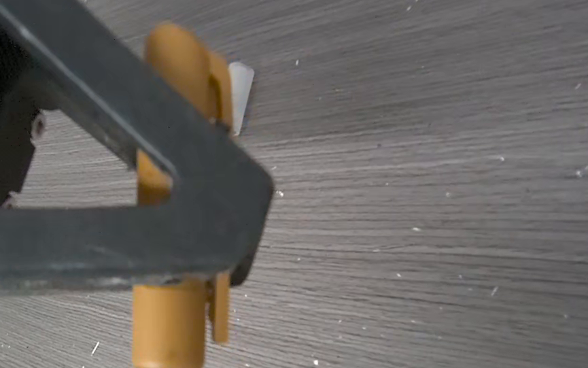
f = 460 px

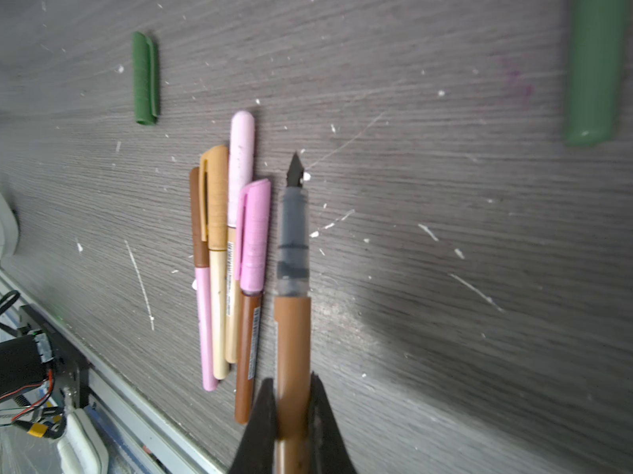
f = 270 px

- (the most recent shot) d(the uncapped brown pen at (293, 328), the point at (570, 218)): 96 millimeters
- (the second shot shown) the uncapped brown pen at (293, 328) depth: 77 millimeters
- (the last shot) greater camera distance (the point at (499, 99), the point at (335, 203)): The point at (335, 203)
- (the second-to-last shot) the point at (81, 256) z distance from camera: 63 millimeters
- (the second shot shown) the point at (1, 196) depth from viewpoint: 349 millimeters
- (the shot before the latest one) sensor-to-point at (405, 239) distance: 216 millimeters
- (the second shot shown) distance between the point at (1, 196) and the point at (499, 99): 586 millimeters
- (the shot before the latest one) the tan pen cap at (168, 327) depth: 73 millimeters
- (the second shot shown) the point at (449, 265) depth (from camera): 111 millimeters
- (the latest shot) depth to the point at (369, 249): 125 millimeters
